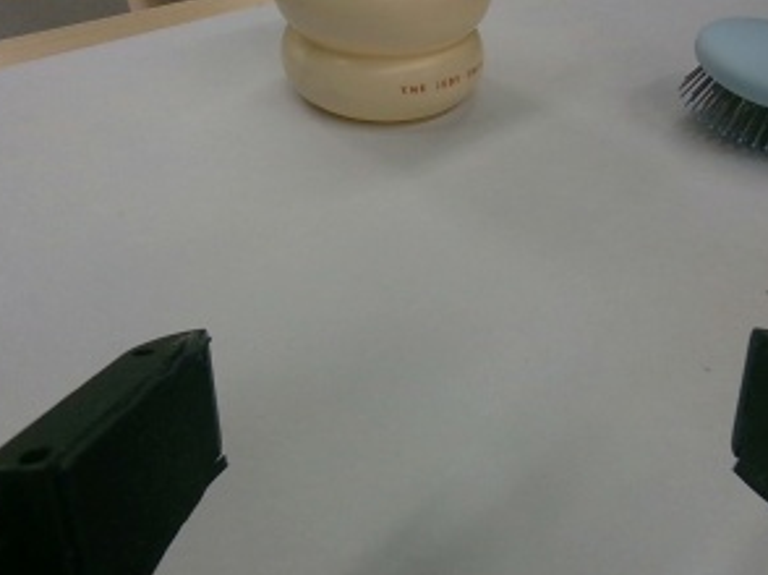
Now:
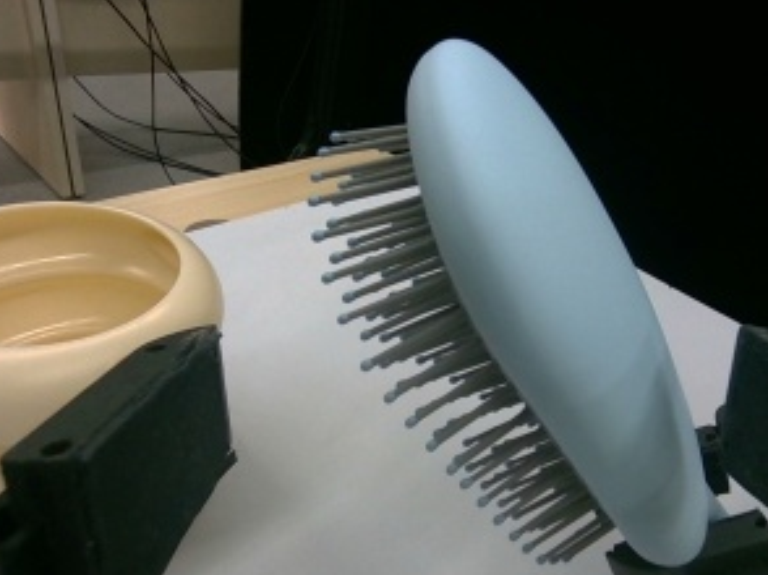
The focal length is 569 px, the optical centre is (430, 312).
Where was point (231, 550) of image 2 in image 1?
[504, 128]
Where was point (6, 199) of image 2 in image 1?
hidden
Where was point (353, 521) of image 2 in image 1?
[594, 120]
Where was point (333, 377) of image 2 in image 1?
[550, 50]
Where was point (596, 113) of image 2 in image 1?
out of view
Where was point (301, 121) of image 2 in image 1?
out of view
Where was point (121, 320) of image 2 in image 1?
out of view
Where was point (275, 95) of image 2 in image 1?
out of view
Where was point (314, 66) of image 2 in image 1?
out of view
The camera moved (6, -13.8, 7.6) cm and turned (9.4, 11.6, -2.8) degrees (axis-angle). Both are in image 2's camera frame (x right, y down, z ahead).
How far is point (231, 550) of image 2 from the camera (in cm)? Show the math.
Same point in image 1: (504, 128)
Lens distortion: small
With the camera's turn undone = (504, 128) rotated by (-9.4, -11.6, 2.8) degrees = (394, 229)
Disparity in y = 229 - 550 = -321 px
Pixels from centre = 229 - 312 = -83 px
Depth = (focal length * move down - pixels from centre * move ahead) / disparity = (569 * (-13.8) - (-83) * 7.6) / (-321) = (-7852.2 - (-630.8)) / (-321) = -7221.4 / (-321) = 22.5 cm
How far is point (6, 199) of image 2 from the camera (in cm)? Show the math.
Same point in image 1: hidden, so can't triangulate
Depth: about 148.7 cm
